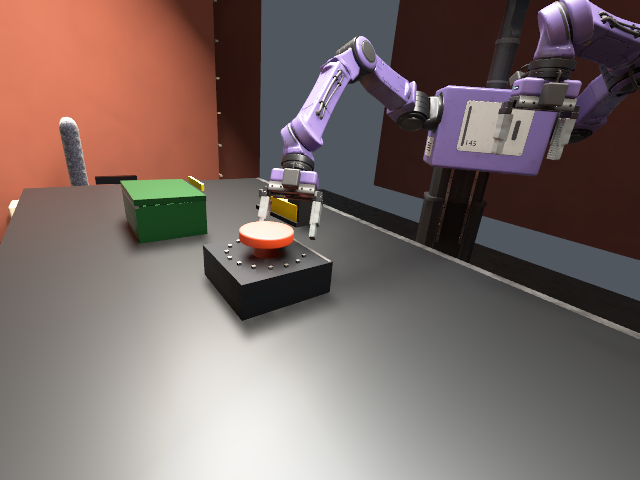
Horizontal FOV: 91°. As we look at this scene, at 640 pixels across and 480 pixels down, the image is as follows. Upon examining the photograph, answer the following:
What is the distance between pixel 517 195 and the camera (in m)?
4.029

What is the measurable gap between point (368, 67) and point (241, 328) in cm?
71.3

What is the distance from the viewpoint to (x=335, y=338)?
1.570ft

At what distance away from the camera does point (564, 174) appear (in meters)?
3.606

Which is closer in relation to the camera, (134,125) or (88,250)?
(88,250)

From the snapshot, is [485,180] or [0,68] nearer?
[485,180]

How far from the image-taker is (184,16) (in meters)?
2.342

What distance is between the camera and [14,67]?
6.291ft

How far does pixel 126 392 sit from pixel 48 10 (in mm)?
2651

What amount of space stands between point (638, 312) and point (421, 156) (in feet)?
11.314

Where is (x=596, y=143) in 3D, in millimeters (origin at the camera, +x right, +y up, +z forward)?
(2948, 1029, 3345)

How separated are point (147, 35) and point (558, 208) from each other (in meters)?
4.442

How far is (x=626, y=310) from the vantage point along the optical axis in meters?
2.223

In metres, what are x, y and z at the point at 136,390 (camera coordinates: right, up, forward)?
(-0.213, -0.175, 0.364)

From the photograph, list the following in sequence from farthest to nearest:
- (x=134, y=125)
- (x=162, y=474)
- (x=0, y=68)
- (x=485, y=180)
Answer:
1. (x=134, y=125)
2. (x=0, y=68)
3. (x=485, y=180)
4. (x=162, y=474)

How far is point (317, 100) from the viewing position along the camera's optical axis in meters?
0.682

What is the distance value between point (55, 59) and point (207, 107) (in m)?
0.981

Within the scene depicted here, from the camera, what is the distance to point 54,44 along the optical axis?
1987 millimetres

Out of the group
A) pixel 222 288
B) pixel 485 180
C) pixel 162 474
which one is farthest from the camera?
pixel 485 180

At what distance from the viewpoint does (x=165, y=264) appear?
658 mm

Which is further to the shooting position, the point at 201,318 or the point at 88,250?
the point at 88,250

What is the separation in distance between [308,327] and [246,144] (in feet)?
10.360

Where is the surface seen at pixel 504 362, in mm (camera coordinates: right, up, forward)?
(270, -179, 459)
